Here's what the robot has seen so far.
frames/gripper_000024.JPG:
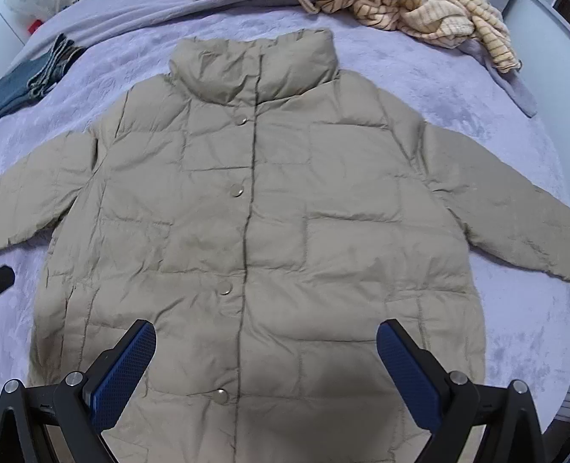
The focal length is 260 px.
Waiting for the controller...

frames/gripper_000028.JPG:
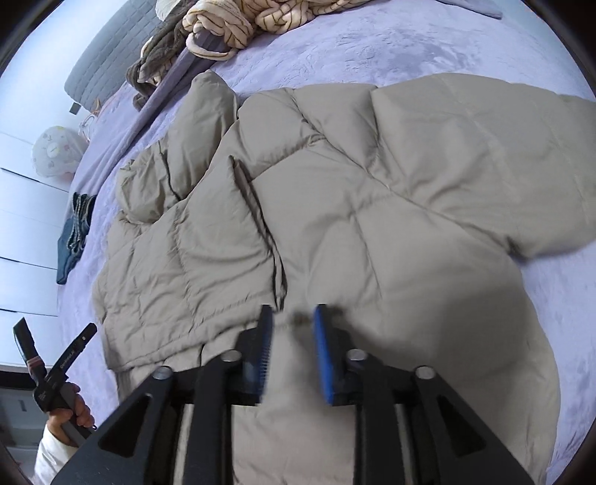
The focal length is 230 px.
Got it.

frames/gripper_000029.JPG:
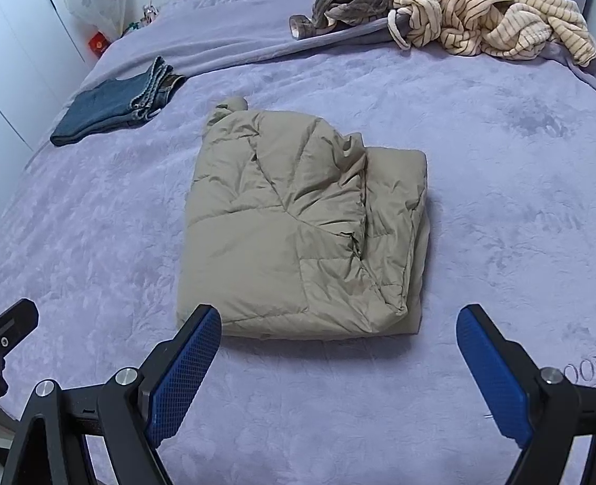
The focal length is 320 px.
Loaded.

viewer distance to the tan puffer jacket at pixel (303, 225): 33.7 centimeters.
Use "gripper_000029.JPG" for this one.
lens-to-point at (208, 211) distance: 38.1 centimeters.
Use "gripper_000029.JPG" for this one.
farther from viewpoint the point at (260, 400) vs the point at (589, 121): The point at (589, 121).
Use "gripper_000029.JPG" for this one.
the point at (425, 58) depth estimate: 61.6 centimeters.
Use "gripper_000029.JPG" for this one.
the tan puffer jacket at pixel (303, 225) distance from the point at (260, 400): 21.1 centimeters.
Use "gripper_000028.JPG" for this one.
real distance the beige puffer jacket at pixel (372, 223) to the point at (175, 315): 19.3 centimeters.
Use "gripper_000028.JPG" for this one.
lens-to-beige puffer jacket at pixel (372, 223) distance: 13.2 centimeters.
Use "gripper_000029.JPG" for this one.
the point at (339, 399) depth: 32.9 centimeters.
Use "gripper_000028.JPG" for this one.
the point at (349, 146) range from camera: 14.6 centimeters.
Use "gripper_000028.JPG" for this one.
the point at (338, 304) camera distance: 13.2 centimeters.
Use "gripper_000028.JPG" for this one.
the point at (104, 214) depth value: 40.7 centimeters.
